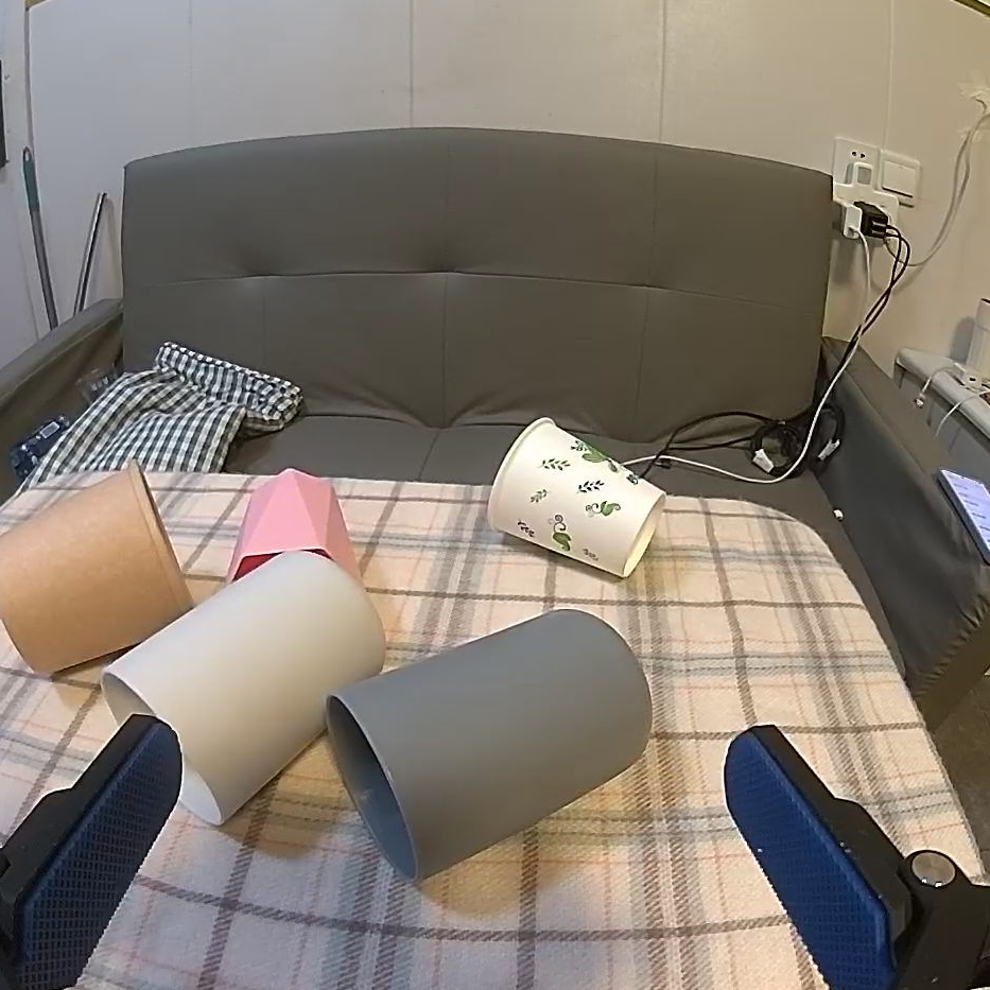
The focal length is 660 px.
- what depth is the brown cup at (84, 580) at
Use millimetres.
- 257 mm
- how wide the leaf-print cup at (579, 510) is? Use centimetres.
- 6.0 cm
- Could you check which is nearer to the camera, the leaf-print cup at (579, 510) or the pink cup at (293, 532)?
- The pink cup
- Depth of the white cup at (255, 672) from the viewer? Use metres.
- 0.217 m
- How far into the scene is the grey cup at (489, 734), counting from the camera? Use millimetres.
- 193 mm
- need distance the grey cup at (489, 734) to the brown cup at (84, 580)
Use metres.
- 0.191 m
